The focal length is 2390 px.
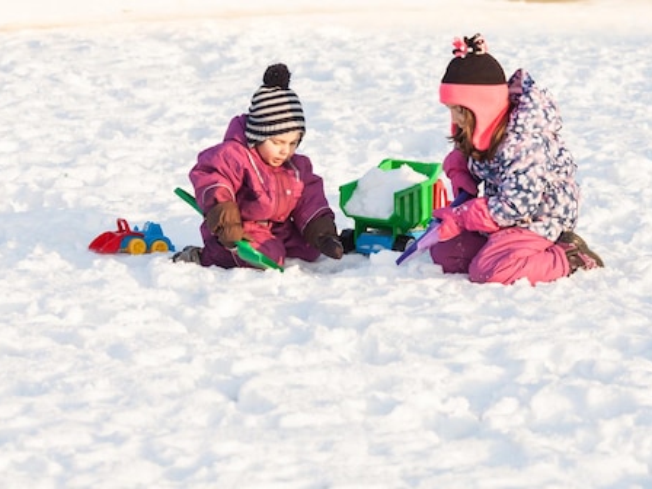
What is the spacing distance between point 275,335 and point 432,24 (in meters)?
16.9

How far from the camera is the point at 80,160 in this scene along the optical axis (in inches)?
560

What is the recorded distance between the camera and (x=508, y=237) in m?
9.56

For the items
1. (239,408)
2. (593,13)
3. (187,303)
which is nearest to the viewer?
(239,408)

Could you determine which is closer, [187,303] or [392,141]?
[187,303]

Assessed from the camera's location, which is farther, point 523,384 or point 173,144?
point 173,144

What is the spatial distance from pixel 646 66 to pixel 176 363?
12.1m

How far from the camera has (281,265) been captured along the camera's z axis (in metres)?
9.98

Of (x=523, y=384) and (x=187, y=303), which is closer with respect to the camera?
(x=523, y=384)

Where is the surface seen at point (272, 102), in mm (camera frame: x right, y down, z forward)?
(-216, -577, 9701)

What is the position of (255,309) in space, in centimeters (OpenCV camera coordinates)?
(-26, 24, 887)

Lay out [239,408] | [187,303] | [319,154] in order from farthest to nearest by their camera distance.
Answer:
[319,154], [187,303], [239,408]

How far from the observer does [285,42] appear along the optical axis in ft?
72.5

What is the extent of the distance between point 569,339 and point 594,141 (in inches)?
271

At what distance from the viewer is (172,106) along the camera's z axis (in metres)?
17.3

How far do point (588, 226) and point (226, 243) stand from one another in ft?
7.71

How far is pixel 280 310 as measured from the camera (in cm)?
883

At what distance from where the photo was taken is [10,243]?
10801mm

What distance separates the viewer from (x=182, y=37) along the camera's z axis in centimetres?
2253

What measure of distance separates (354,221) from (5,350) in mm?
3100

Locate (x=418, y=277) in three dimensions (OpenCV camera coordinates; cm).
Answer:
(37, 13, 965)

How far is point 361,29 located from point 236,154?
538 inches

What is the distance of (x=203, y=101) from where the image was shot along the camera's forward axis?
17832 mm
